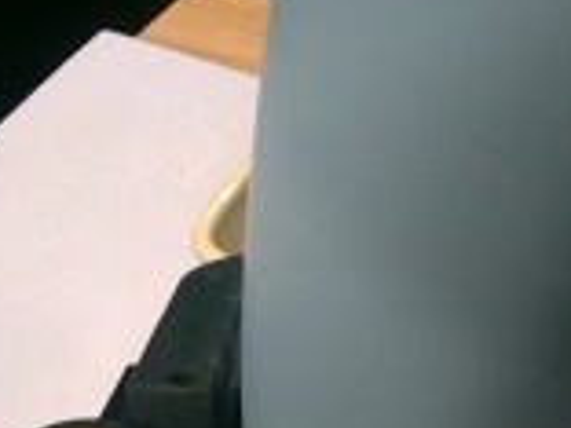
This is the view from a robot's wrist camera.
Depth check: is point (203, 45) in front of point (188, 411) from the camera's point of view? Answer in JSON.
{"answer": false}

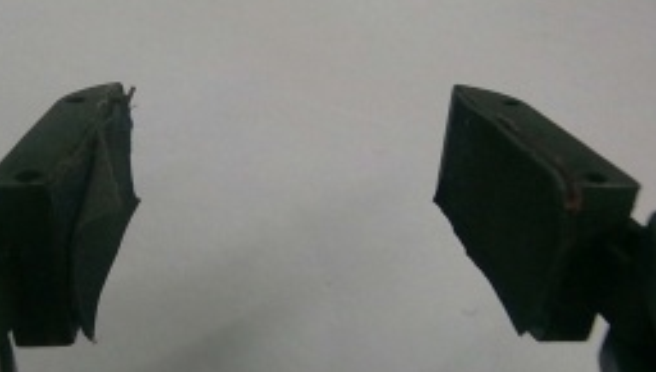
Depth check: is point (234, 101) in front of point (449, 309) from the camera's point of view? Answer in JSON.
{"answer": false}

